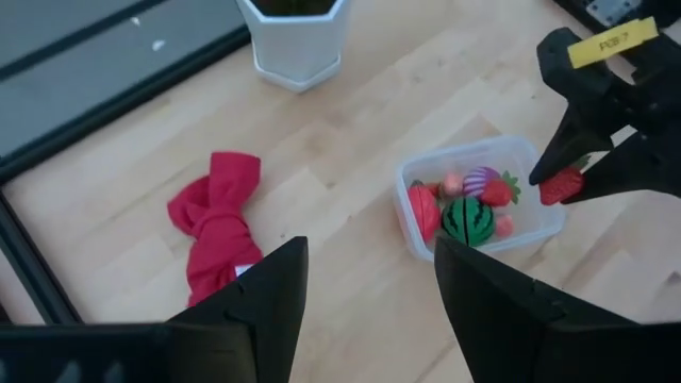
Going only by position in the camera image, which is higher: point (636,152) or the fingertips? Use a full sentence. In the camera image, point (636,152) appears higher than the fingertips.
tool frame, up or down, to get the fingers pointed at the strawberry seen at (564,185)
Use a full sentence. To aim directly at the strawberry seen at (564,185), the end effector must shift, in its own frame, down.
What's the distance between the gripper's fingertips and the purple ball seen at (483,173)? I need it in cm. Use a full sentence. Measured from the fingertips, the purple ball seen at (483,173) is 36.8 centimeters away.
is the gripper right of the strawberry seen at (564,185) no
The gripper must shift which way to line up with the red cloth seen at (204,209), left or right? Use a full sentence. In this image, the red cloth seen at (204,209) sits on the gripper's left.
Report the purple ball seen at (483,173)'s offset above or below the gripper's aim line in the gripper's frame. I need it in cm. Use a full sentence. For the arm to point straight at the purple ball seen at (483,173), its up/down shift in the gripper's own frame is 6.8 centimeters down.
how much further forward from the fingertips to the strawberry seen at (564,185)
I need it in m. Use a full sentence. In the gripper's forward direction, the gap from the tips to the strawberry seen at (564,185) measures 0.167 meters.
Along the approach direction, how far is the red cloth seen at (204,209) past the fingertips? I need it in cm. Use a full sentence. The approach depth from the fingertips to the red cloth seen at (204,209) is about 25.8 centimeters.
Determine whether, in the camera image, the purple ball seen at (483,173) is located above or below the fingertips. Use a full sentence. In the camera image, the purple ball seen at (483,173) is above the fingertips.
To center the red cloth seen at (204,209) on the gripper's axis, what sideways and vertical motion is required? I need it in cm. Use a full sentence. To center the red cloth seen at (204,209) on the tool axis, the gripper moves 16.6 centimeters left and 9.0 centimeters down.
